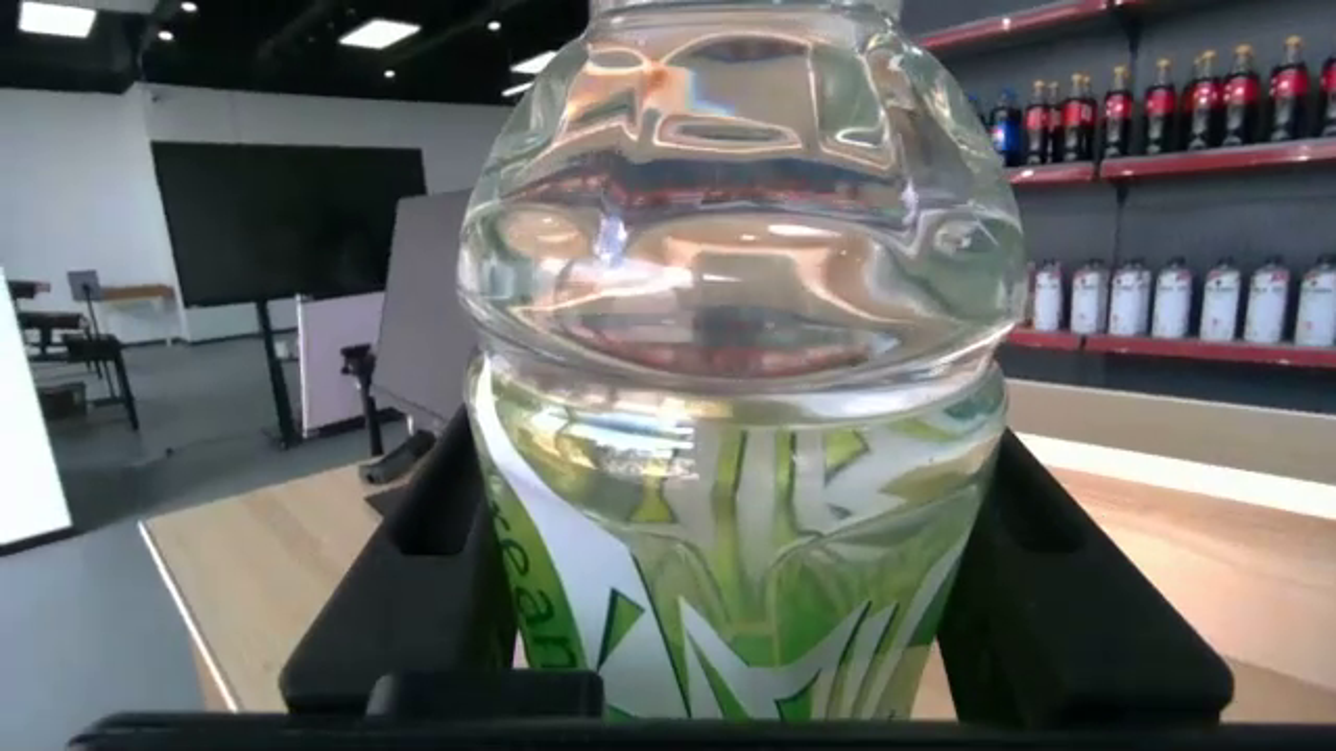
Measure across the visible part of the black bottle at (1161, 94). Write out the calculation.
Physical span ≈ 23.5 cm
Edges: (1161, 59), (1161, 153)
Span in the image = 153 - 59 = 94 px
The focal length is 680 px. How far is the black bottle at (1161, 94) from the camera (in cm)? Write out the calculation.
Depth = focal length × physical span / span in the image = 680 × 23.5 / 94 = 170.0 cm
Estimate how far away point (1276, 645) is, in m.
0.413
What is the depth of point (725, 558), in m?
0.073
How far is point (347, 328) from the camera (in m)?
1.216
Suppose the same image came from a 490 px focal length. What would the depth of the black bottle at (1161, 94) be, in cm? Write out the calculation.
Depth = focal length × physical span / span in the image = 490 × 23.5 / 94 = 122.5 cm
